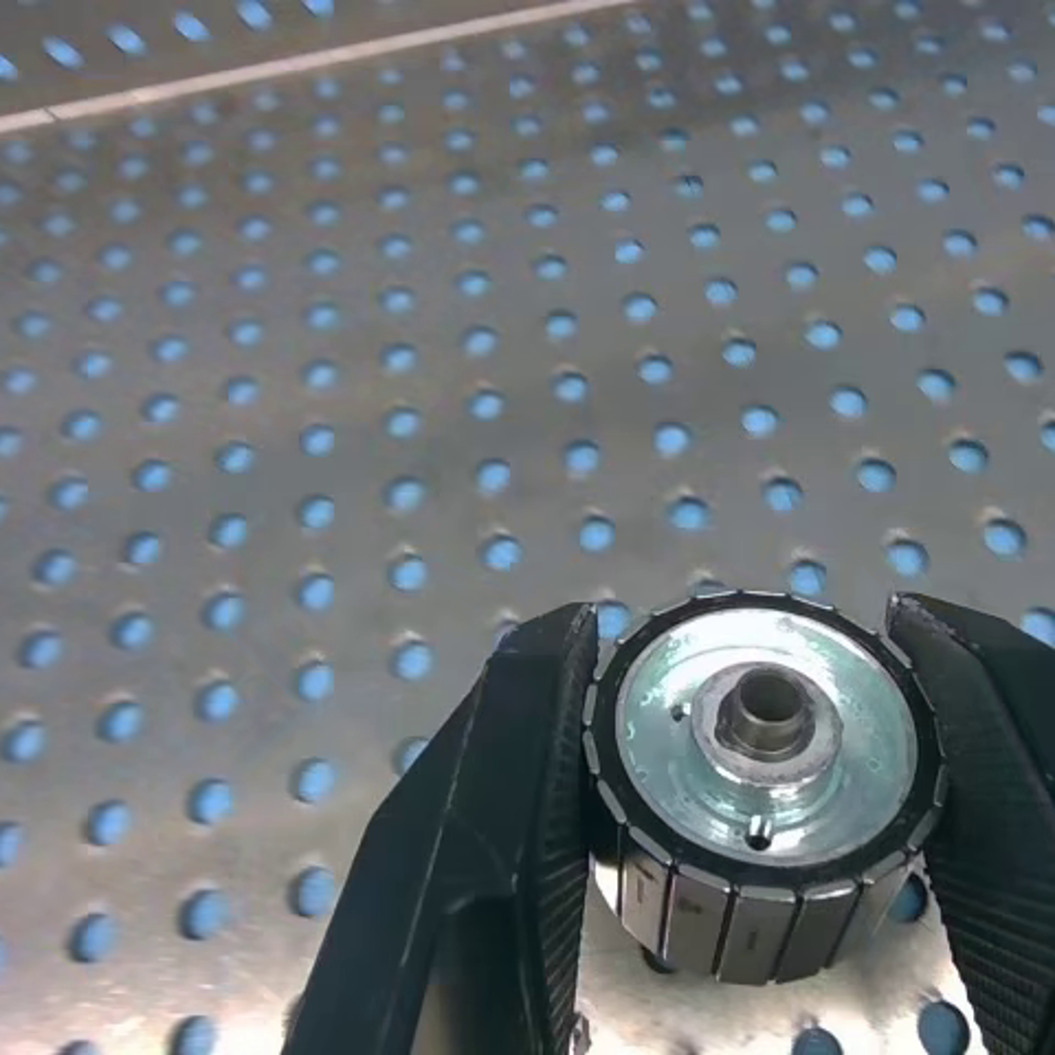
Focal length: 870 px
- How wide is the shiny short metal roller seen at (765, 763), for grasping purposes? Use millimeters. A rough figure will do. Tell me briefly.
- Around 33 mm, I'd say.
